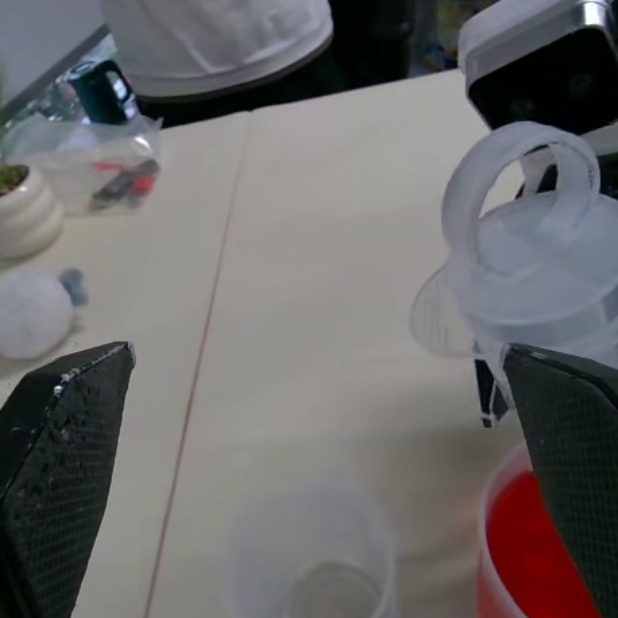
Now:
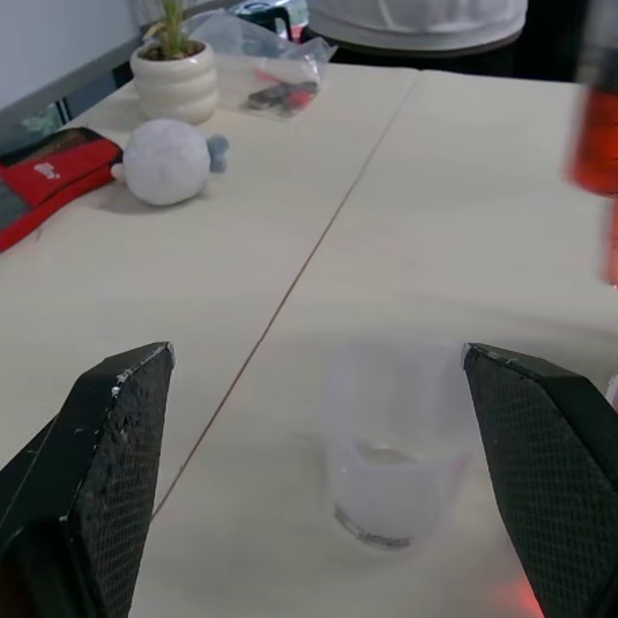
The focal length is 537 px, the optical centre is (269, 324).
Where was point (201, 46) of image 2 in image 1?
[25, 170]
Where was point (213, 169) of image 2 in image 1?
[76, 302]
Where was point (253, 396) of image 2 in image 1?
[182, 551]
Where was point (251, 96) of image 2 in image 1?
[95, 196]
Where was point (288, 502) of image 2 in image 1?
out of view
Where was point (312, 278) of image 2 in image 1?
[205, 390]
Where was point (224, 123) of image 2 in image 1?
[76, 234]
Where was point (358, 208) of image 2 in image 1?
[229, 292]
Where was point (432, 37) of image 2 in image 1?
[251, 67]
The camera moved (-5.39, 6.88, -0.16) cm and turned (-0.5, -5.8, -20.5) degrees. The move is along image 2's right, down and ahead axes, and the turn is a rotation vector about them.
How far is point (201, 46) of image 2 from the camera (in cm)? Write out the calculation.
Match in image 1: (25, 170)
Lens distortion: small
Without the rotation = (25, 170) rotated by (0.5, 5.8, 20.5) degrees = (153, 106)
Parallax in y = 106 - 46 = 60 px
Pixels from centre = 106 - 324 = -218 px
Depth = (focal length * move down - pixels from centre * move ahead) / parallax = (537 * 6.88 - (-218) * (-0.16)) / 60 = (3694.56 - 34.88) / 60 = 3659.68 / 60 = 61.0 cm
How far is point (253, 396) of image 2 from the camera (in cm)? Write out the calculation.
Match in image 1: (182, 551)
Lens distortion: small
Without the rotation = (182, 551) rotated by (0.5, 5.8, 20.5) degrees = (165, 507)
Parallax in y = 507 - 396 = 111 px
Pixels from centre = 507 - 324 = 183 px
Depth = (focal length * move down - pixels from centre * move ahead) / parallax = (537 * 6.88 - 183 * (-0.16)) / 111 = (3694.56 - (-29.28)) / 111 = 3723.84 / 111 = 33.5 cm
